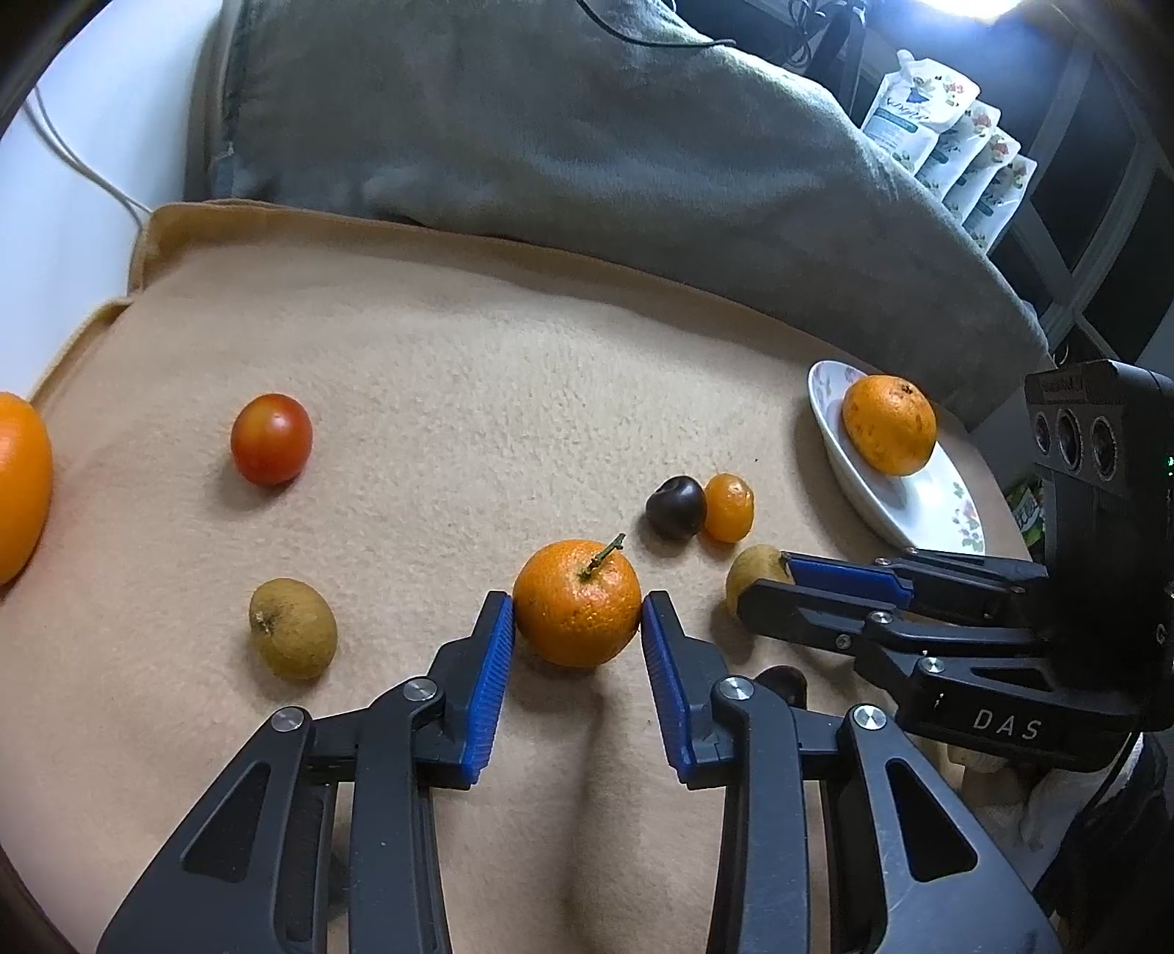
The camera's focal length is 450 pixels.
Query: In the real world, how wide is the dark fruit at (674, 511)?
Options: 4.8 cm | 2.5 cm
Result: 2.5 cm
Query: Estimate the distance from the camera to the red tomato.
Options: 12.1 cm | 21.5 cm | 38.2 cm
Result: 12.1 cm
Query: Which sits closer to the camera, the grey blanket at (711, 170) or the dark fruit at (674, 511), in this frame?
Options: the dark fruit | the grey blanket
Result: the dark fruit
